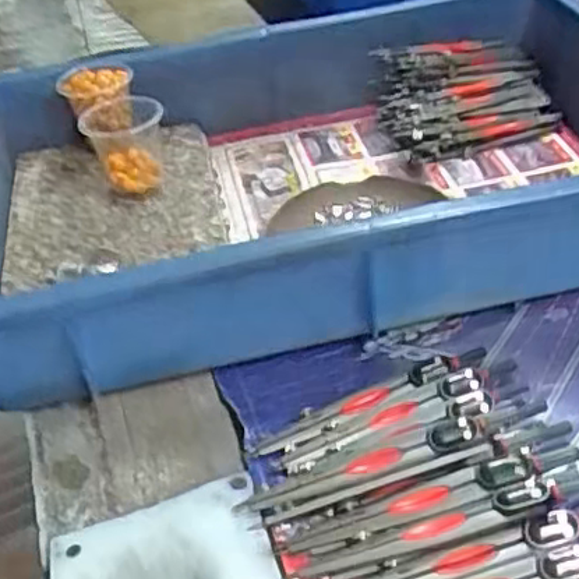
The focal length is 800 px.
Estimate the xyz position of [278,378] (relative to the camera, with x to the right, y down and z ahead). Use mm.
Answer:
(-6, 47, 421)

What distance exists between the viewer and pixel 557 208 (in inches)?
15.61

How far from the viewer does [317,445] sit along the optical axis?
372 mm

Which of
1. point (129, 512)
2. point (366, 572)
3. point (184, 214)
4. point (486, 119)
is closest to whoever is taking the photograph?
point (366, 572)

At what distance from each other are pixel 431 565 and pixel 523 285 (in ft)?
0.591

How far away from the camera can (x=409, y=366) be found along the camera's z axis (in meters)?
0.415

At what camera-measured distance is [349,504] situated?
33.4cm

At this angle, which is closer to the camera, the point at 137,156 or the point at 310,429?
the point at 310,429

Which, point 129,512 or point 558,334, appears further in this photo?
point 558,334

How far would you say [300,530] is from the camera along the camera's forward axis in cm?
33.2

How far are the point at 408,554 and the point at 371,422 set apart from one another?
7.6 centimetres

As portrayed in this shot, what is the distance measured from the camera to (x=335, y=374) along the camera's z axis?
1.383 feet

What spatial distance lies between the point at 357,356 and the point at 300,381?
0.034 metres

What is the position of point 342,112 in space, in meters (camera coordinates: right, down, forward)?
(0.041, -0.135, 0.630)

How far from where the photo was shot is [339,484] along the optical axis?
0.345 meters

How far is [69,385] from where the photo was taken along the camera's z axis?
1.366ft

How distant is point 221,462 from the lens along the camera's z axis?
37.9 centimetres

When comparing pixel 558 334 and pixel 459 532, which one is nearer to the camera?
pixel 459 532

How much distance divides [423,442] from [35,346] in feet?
0.624

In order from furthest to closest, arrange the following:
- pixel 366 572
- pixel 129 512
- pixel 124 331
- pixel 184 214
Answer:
pixel 184 214 → pixel 124 331 → pixel 129 512 → pixel 366 572

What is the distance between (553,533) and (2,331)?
26.0 cm

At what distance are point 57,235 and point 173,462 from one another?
19.0 centimetres

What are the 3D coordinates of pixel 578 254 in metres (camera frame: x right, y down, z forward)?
(0.153, -0.018, 0.427)
